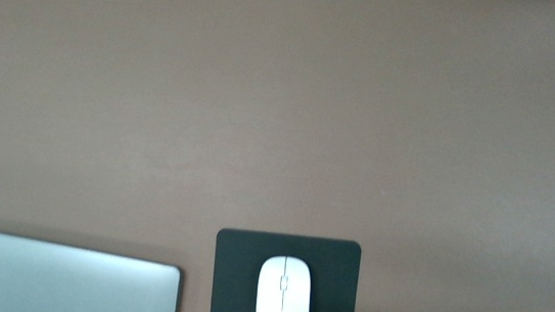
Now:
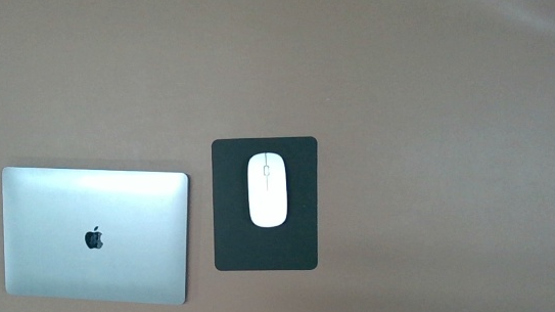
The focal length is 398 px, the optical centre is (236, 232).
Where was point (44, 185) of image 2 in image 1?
[10, 257]
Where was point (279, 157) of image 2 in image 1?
[304, 265]
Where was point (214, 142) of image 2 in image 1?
[221, 231]
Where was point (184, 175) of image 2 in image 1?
[176, 270]
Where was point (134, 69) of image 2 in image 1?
[131, 126]
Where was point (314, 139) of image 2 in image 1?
[357, 246]
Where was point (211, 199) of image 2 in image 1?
[208, 306]
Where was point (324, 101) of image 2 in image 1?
[377, 196]
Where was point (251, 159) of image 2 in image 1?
[267, 262]
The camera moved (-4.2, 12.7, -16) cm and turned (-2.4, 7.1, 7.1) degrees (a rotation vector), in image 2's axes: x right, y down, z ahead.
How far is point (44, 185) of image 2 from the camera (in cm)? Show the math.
In image 1: (10, 257)
Lens distortion: small
Corrected for the turn = (10, 257) rotated by (2.4, -7.1, -7.1) degrees = (-55, 275)
Parallax in x = -55 − 44 = -99 px
Pixels from centre = -55 − 236 = -291 px
Depth = (focal length × move right − pixels from centre × move ahead) / parallax = (398 × (-4.2) − (-291) × (-16)) / (-99) = (-1671.6 − 4656) / (-99) = -6327.6 / (-99) = 63.9 cm
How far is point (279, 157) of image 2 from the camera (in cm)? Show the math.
In image 1: (304, 265)
Lens distortion: small
Corrected for the turn = (304, 265) rotated by (2.4, -7.1, -7.1) degrees = (257, 242)
Parallax in y = 242 − 157 = 85 px
Pixels from centre = 242 − 232 = 10 px
Depth = (focal length × move down − pixels from centre × move ahead) / parallax = (398 × 12.7 − 10 × (-16)) / 85 = (5054.6 − (-160)) / 85 = 5214.6 / 85 = 61.3 cm
